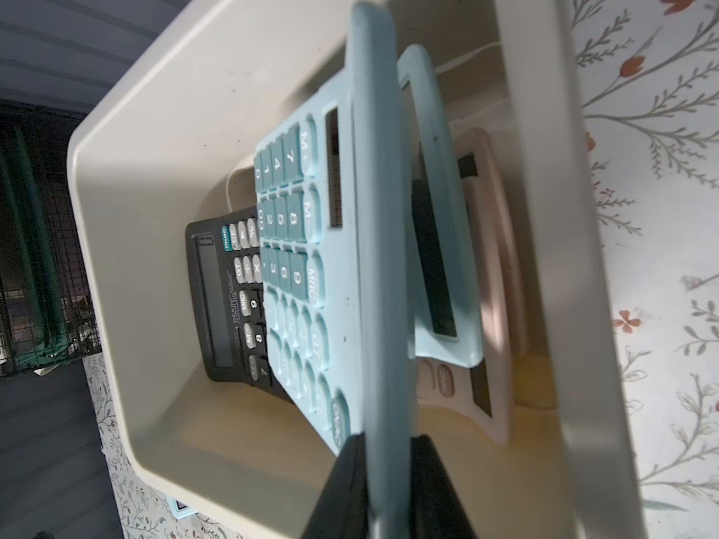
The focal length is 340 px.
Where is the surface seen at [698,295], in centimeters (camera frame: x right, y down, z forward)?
(17.6, 1.3, 15.9)

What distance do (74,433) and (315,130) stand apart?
958 mm

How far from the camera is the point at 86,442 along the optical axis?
792mm

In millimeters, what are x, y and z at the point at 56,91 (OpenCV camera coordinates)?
(-376, -208, 457)

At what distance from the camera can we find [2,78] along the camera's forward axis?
0.418 meters

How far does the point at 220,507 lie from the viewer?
7.42 inches

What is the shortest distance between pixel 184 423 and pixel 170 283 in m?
0.098

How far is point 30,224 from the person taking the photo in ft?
1.533

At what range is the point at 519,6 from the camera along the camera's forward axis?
2.78 inches

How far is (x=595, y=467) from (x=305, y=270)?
101 millimetres

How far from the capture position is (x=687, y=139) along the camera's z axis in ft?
0.502

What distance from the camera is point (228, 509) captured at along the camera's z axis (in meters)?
0.185

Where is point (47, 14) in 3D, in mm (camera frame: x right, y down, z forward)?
(-297, -228, 348)

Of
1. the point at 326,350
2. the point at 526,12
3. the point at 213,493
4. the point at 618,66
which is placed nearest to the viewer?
the point at 526,12

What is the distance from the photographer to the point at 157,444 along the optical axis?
0.832 ft

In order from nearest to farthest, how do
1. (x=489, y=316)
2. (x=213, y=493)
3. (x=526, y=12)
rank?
1. (x=526, y=12)
2. (x=489, y=316)
3. (x=213, y=493)

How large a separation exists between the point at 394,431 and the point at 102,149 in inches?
9.70

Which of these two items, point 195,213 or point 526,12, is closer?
point 526,12

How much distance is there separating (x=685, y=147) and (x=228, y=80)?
0.750ft

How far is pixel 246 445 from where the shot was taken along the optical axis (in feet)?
0.759

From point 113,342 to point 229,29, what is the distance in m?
0.208

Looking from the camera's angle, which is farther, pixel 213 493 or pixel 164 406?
pixel 164 406

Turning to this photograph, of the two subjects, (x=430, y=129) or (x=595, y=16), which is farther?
(x=595, y=16)
